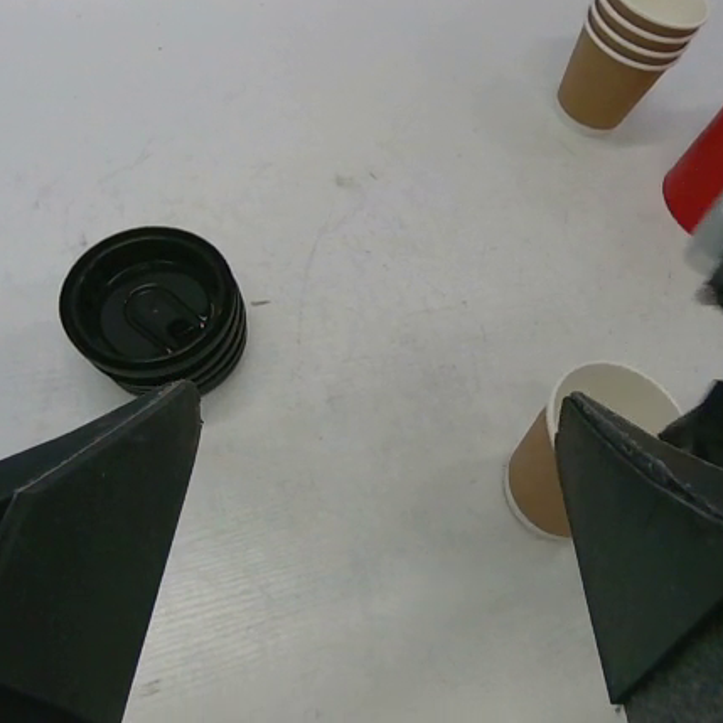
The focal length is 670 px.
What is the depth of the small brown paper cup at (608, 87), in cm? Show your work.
Real size ≈ 6.7 cm
Edges: (566, 69), (637, 100)
Size in the image = sqrt((637 - 566)^2 + (100 - 69)^2) = 77 px
Distance from the camera = focal length * real size / size in the image = 670 * 6.7 / 77 = 58.3 cm
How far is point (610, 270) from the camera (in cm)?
53.1
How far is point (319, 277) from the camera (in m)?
0.467
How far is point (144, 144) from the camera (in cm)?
49.0
